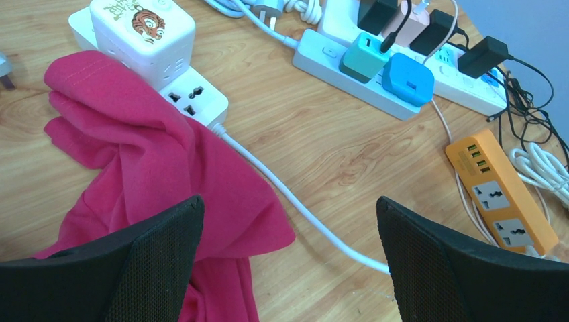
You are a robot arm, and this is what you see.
1. my fingertips and the orange power strip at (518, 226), less than 6 in apart?
1. No 2. Yes
1
2. If you want to line up with the pink cloth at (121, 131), is it a left or a right move?
1. left 2. right
1
3. Could you estimate how far the pink cloth is from the camera?
1. 8 in 2. 38 in 3. 18 in
1
